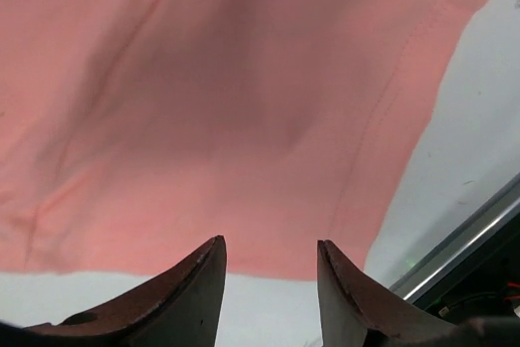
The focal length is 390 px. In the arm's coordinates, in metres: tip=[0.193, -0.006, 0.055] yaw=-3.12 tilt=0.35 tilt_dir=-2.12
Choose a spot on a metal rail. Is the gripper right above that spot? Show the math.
Metal rail: pixel (488, 222)
Where the gripper would land: (254, 176)
Offset right in the picture ≈ 0.143 m
Offset up in the picture ≈ -0.048 m
Picture right, in the arm's axes = (cos(yaw), sin(yaw)) = (cos(-3.12), sin(-3.12)) = (-1.000, -0.022)
Picture up, in the arm's axes = (-sin(yaw), cos(yaw)) = (0.022, -1.000)
Move = offset right × picture right + offset up × picture up = 0.143 × (-1.000, -0.022) + (-0.048) × (0.022, -1.000) = (-0.144, 0.045) m
Target = tip + move = (0.193, -0.006) + (-0.144, 0.045) = (0.049, 0.039) m
Distance to move = √((-0.144)² + 0.045²) = 0.151 m
Lined up (within 0.02 m)? 0.151 ≥ 0.02, so no
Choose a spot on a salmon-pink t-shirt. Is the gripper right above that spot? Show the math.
Salmon-pink t-shirt: pixel (218, 89)
Where the gripper would land: (254, 176)
Offset right in the picture ≈ -0.013 m
Offset up in the picture ≈ 0.045 m
Picture right, in the arm's axes = (cos(yaw), sin(yaw)) = (cos(-3.12), sin(-3.12)) = (-1.000, -0.022)
Picture up, in the arm's axes = (-sin(yaw), cos(yaw)) = (0.022, -1.000)
Move = offset right × picture right + offset up × picture up = -0.013 × (-1.000, -0.022) + 0.045 × (0.022, -1.000) = (0.014, -0.045) m
Target = tip + move = (0.193, -0.006) + (0.014, -0.045) = (0.207, -0.051) m
Distance to move = √(0.014² + (-0.045)²) = 0.047 m
Lined up (within 0.02 m)? 0.047 ≥ 0.02, so no
